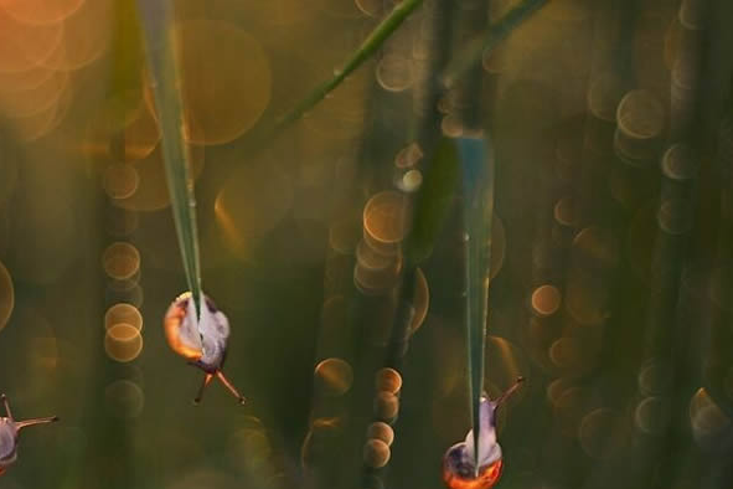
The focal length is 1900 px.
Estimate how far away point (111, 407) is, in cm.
35.1
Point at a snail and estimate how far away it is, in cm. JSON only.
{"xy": [488, 452], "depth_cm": 27.3}
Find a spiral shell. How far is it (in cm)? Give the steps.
Location: (196, 334)
Edges: (174, 300), (221, 365)
Size in the image = sqrt((221 - 174)**2 + (365 - 300)**2) = 80 px
Physical size ~ 1.1 cm
Distance = focal length * physical size / size in the image = 1900 * 1.1 / 80 = 26.1 cm
